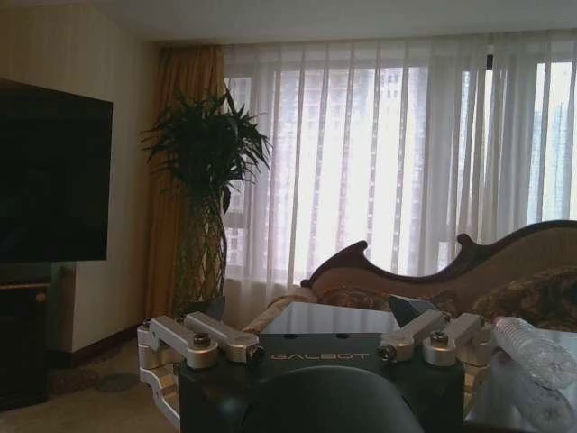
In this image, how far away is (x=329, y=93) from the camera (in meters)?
2.661

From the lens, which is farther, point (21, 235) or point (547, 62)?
point (547, 62)

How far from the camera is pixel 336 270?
2045 mm

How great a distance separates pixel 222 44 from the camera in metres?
2.708

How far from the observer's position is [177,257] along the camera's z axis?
2703 millimetres

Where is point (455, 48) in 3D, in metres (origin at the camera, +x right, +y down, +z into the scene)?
(1.168, -1.212, 2.489)

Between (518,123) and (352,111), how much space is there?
1138mm

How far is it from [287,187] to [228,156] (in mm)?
760

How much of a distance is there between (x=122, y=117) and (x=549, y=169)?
2.942 metres

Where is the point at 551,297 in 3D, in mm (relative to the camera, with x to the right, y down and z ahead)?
(1182, 350, 1593)

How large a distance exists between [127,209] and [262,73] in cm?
146.2

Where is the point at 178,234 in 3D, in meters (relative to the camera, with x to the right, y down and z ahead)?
(-0.854, 0.114, 2.728)

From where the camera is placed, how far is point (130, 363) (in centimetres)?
228.4

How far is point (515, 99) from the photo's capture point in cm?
243.6

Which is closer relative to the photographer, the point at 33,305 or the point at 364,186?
the point at 33,305

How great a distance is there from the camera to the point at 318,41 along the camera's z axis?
8.699 ft

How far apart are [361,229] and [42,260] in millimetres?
1989

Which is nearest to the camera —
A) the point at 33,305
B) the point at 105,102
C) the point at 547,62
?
the point at 33,305

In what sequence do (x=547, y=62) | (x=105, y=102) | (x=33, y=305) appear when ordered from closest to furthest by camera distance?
1. (x=33, y=305)
2. (x=105, y=102)
3. (x=547, y=62)

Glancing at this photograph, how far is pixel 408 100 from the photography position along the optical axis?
2.550m

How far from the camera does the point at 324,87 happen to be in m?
2.665

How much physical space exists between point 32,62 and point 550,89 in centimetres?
335.3

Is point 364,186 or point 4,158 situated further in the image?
point 364,186
